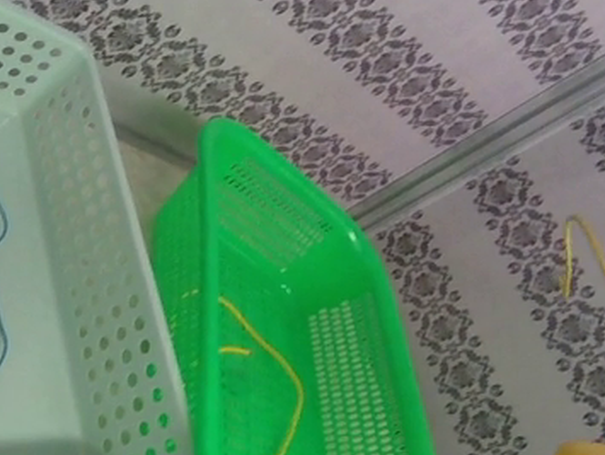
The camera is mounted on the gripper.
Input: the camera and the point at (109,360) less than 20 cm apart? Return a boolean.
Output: false
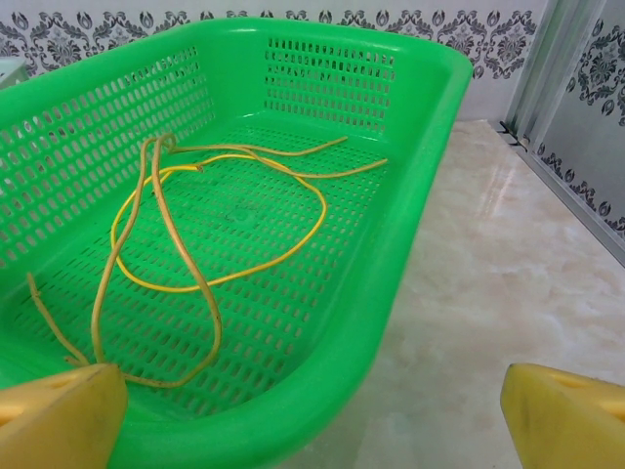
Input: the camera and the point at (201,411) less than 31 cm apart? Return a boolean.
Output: true
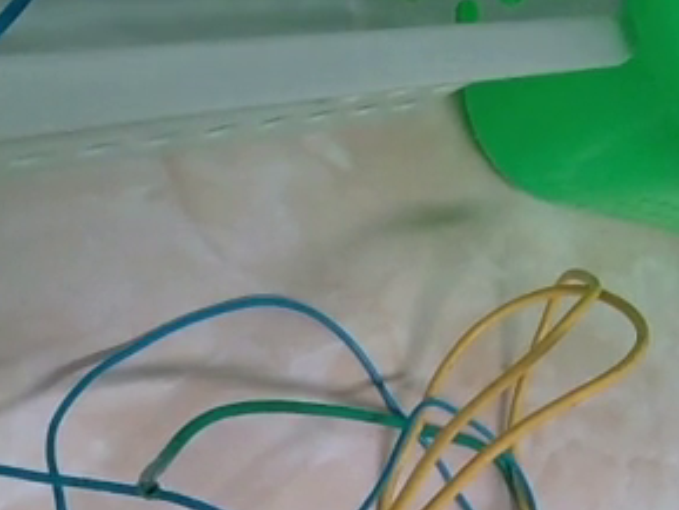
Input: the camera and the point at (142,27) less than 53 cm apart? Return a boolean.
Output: true
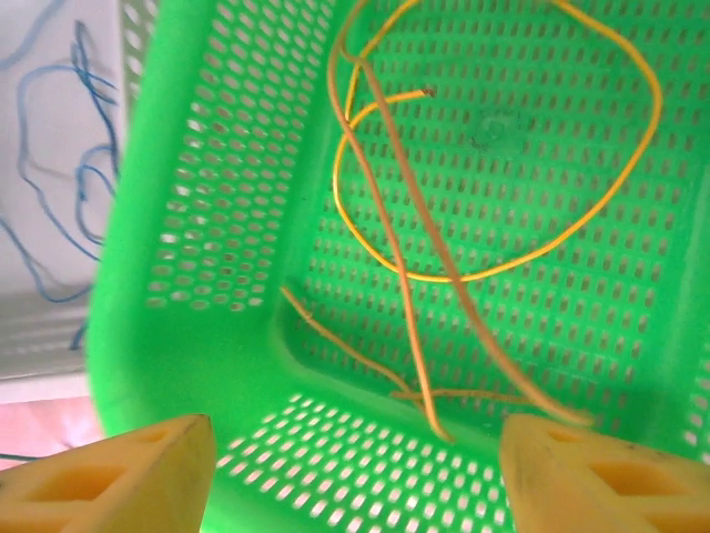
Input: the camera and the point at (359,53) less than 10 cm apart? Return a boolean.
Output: false
